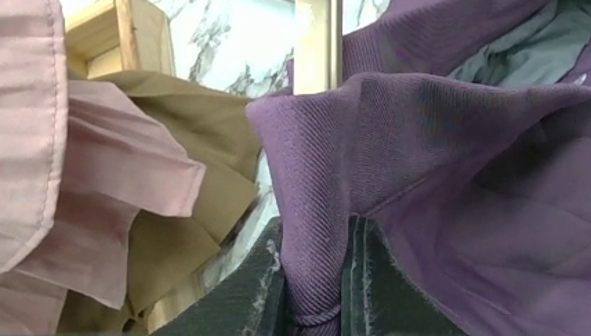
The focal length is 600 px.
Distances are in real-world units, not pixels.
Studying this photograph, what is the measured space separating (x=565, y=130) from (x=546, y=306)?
0.10 meters

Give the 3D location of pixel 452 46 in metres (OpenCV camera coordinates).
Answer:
(0.072, -0.055, 0.265)

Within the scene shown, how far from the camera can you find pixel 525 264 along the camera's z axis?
1.059 feet

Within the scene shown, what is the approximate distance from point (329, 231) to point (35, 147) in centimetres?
18.2

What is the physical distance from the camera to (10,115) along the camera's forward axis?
247mm

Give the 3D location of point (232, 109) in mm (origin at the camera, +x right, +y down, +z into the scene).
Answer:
(-48, -45, 473)

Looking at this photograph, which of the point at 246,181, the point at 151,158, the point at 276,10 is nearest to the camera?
the point at 151,158

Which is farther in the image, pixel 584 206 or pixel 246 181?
pixel 246 181

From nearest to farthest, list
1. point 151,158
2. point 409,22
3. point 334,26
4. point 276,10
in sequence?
point 334,26
point 409,22
point 151,158
point 276,10

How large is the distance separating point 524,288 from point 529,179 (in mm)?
61

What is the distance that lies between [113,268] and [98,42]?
0.30 m

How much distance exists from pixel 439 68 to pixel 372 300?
0.19 meters

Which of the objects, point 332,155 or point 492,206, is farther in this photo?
point 492,206

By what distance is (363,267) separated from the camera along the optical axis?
0.349 feet

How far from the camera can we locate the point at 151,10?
1.819 ft

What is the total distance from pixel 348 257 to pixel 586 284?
0.844ft

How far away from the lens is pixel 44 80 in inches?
9.86

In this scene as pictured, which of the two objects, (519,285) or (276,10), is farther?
(276,10)

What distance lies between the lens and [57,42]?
0.25 metres

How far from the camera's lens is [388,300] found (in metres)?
0.09

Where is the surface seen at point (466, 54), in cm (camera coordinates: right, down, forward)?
(8.2, -5.4, 27.8)

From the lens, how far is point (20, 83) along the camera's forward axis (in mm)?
246

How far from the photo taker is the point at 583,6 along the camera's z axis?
1.057ft
